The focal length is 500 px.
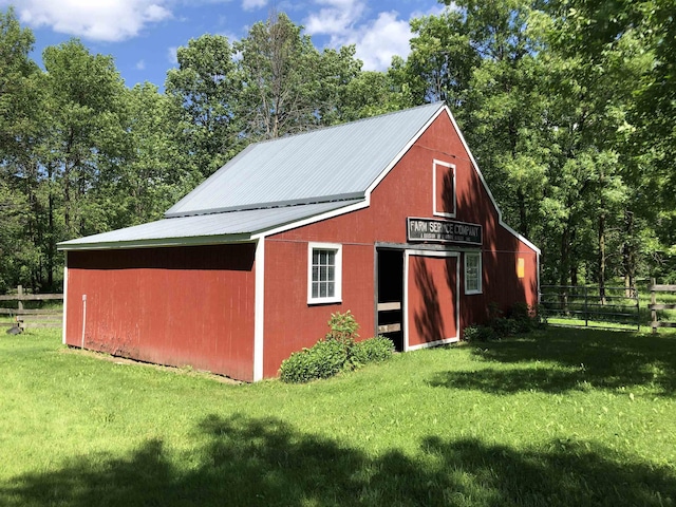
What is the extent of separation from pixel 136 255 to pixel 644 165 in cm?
1308

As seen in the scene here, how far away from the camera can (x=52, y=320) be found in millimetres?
19172

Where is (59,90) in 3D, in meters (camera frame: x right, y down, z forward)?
(-16.10, -9.44, 28.92)

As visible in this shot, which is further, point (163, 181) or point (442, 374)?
point (163, 181)

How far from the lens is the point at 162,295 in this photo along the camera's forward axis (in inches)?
469

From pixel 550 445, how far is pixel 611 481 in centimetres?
103

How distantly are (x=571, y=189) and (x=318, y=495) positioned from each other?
925 inches

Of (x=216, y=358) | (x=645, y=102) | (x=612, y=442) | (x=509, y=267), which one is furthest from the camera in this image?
(x=509, y=267)

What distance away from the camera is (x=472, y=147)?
95.9 feet

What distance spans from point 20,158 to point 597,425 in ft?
100

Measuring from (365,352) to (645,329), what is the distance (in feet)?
42.1

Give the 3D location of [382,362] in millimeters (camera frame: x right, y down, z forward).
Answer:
(1025, 2496, 11414)

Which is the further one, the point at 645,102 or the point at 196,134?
the point at 196,134

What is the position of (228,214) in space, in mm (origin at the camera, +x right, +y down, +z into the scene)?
(-3245, -1144, 14836)

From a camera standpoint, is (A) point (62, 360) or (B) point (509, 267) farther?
(B) point (509, 267)

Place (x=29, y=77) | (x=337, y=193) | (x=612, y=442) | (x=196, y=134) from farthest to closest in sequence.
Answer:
(x=196, y=134), (x=29, y=77), (x=337, y=193), (x=612, y=442)

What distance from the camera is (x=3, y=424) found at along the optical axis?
6699mm

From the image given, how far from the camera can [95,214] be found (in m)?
28.5

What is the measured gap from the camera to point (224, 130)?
1435 inches

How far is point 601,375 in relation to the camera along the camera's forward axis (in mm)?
9453

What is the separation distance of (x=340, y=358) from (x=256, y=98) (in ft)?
95.9

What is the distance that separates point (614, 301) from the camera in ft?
95.8

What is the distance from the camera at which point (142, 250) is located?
12.6m
